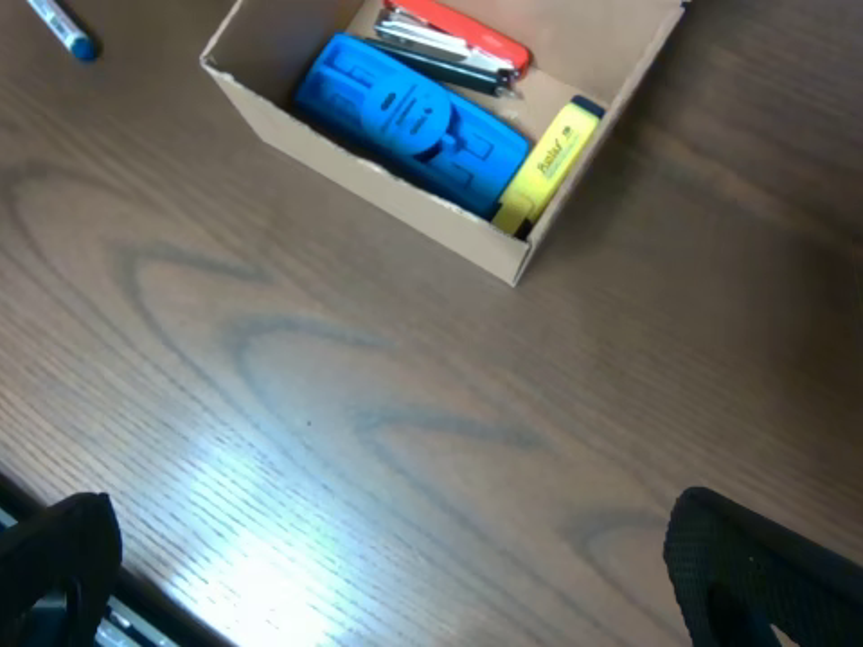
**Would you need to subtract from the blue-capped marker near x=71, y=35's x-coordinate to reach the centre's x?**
No.

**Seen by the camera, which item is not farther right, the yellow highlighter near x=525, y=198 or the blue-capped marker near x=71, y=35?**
The blue-capped marker.

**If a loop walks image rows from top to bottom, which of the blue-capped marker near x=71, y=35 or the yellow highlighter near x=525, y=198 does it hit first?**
The blue-capped marker.

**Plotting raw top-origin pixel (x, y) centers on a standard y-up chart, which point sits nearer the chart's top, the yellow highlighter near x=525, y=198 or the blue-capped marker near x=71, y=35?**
The yellow highlighter.

